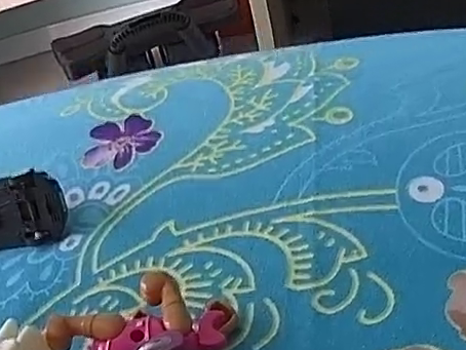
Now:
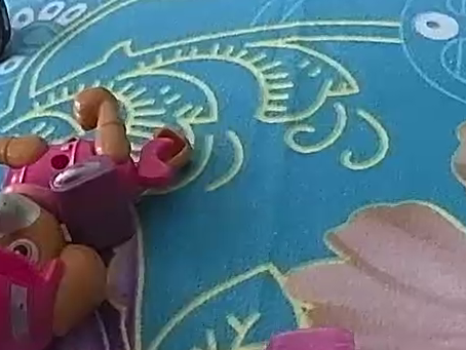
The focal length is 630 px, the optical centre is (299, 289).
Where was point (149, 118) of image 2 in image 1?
[198, 290]
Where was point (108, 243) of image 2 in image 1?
out of view
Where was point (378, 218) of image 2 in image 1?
out of view
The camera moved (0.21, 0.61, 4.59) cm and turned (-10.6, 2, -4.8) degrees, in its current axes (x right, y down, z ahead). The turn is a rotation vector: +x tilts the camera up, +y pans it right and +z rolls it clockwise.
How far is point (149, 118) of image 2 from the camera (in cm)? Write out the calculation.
Match in image 1: (198, 290)
Lens distortion: too large to triangulate
Estimated depth ≈ 18.6 cm
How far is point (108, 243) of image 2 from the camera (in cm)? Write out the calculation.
Match in image 1: out of view, so can't triangulate
Estimated depth ≈ 16.0 cm
